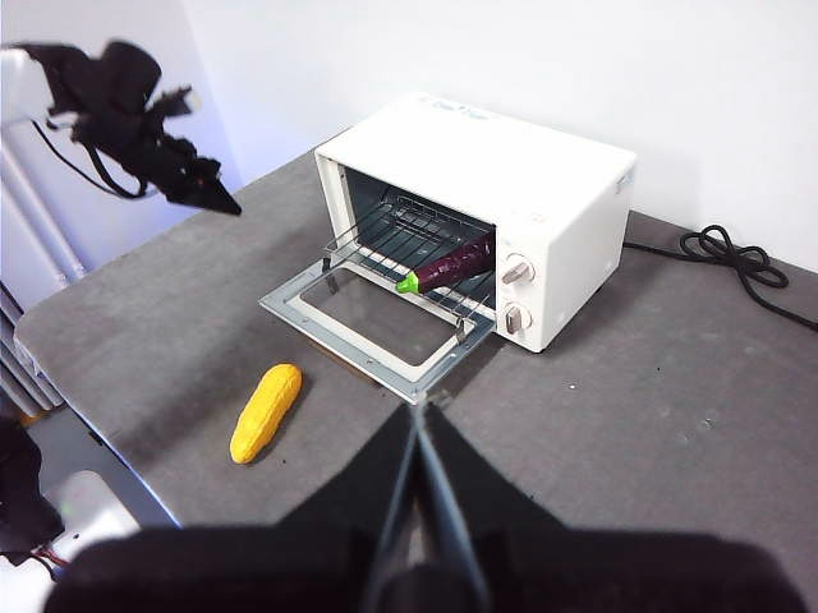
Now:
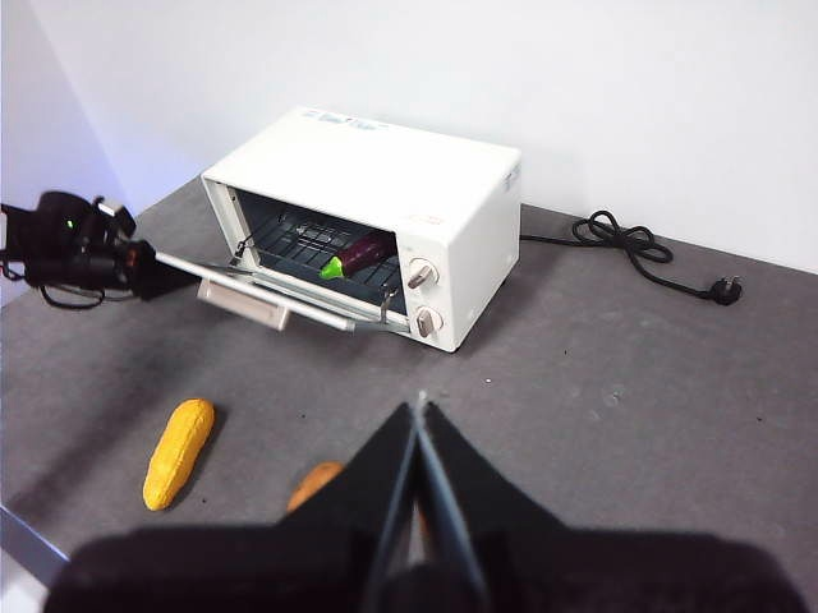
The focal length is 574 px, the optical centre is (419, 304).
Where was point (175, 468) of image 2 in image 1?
[262, 426]
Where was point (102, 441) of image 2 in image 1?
[198, 391]
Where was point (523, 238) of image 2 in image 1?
[626, 245]
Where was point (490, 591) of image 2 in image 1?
on the gripper
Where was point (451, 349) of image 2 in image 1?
[537, 349]
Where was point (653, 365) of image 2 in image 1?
[754, 395]
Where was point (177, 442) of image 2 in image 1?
[265, 402]
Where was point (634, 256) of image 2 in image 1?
[745, 277]
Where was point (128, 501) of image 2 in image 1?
[216, 451]
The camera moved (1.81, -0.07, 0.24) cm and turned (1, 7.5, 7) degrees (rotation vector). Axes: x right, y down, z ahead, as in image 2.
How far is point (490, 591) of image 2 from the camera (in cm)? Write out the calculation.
In image 1: it moves with the camera, so can't triangulate
Depth by eye: about 6.6 cm
